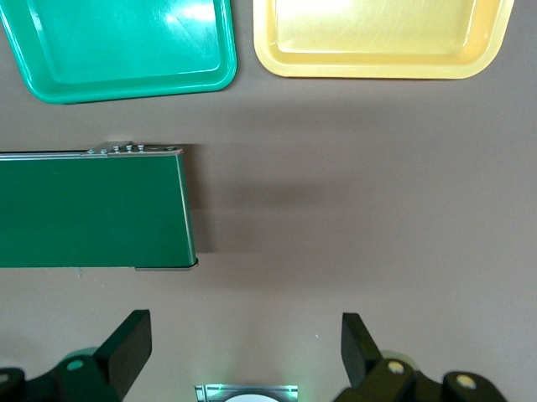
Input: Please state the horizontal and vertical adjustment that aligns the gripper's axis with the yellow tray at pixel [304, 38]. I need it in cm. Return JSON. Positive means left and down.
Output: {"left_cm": -5.2, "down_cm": -22.3}
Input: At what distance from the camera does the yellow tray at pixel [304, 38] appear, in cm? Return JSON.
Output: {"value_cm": 37.0}
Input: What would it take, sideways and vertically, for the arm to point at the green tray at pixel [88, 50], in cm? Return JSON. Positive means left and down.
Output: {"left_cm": 20.4, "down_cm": -21.4}
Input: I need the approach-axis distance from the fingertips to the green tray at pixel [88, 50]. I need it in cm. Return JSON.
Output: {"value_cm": 24.9}
